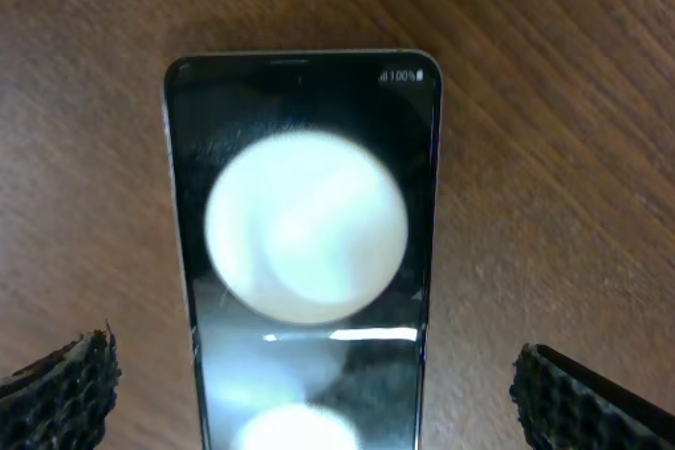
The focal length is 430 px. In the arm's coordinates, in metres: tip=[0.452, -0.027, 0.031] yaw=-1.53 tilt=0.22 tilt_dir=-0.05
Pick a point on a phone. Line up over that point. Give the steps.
Phone: at (304, 126)
Going straight down, the gripper lands at: (319, 300)
Offset right in the image ≈ -0.004 m
Offset up in the image ≈ 0.050 m
Image right, in the arm's axes = (cos(yaw), sin(yaw)) = (cos(-1.53), sin(-1.53)) = (0.041, -0.999)
Image up, in the arm's axes = (-sin(yaw), cos(yaw)) = (0.999, 0.041)
Move = offset right · image right + offset up · image up = -0.004 · (0.041, -0.999) + 0.050 · (0.999, 0.041) = (0.050, 0.006) m
Target = tip + move = (0.452, -0.027) + (0.050, 0.006) = (0.502, -0.021) m
Distance to move = √(0.050² + 0.006²) = 0.050 m
Lined up before moving (within 0.02 m)? 0.050 ≥ 0.02, so no
